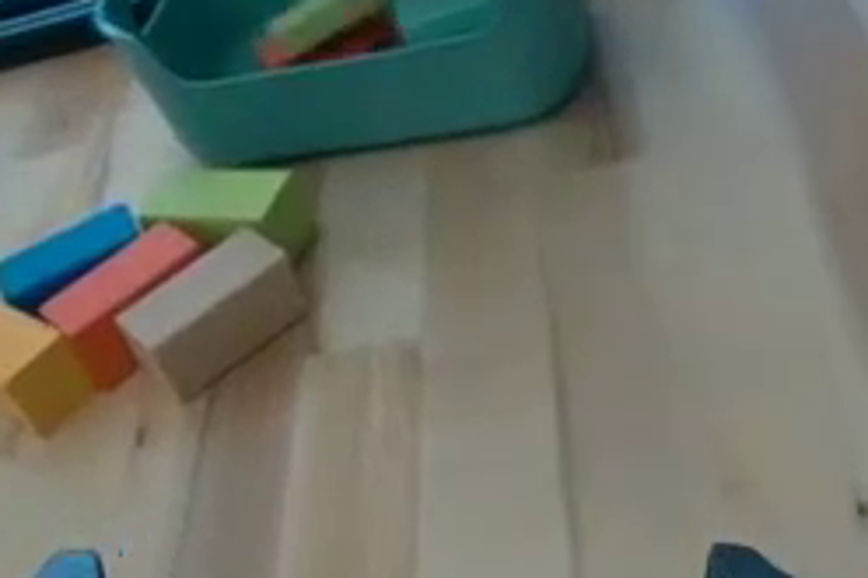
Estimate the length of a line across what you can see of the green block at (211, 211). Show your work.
Actual size ≈ 7.1 cm
Edge pixels: (141, 211), (316, 211)
Size in the image = 316 - 141 = 175 px
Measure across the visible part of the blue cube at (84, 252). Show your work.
Actual size ≈ 6.0 cm
Edge pixels: (1, 295), (136, 227)
Size in the image = √((136 - 1)² + (295 - 227)²) = 151 px
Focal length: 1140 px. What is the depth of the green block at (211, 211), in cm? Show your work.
Depth = focal length · actual size / size in the image = 1140 · 7.1 / 175 = 46.3 cm
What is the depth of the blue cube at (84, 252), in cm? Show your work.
Depth = focal length · actual size / size in the image = 1140 · 6.0 / 151 = 45.3 cm
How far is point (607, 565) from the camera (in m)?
0.32
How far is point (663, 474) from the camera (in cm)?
33.2
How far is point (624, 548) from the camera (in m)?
0.32
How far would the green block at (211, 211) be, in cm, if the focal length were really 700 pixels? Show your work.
Depth = focal length · actual size / size in the image = 700 · 7.1 / 175 = 28.4 cm
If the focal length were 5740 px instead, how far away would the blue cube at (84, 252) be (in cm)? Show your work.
Depth = focal length · actual size / size in the image = 5740 · 6.0 / 151 = 228.1 cm
